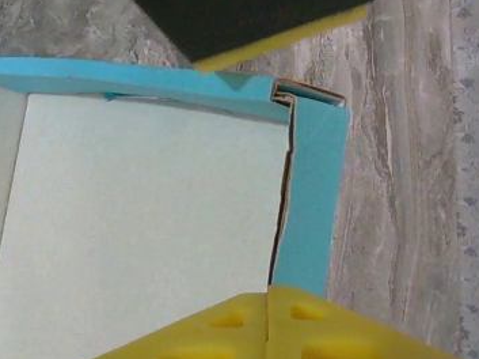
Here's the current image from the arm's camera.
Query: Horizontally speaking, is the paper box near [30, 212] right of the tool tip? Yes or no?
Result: No.
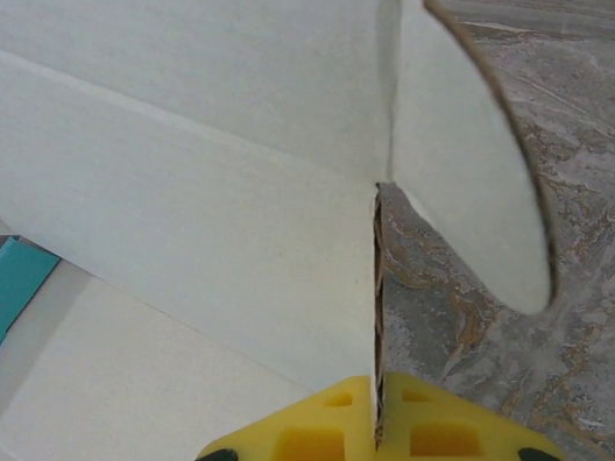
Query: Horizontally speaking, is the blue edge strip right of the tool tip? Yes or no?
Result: No.
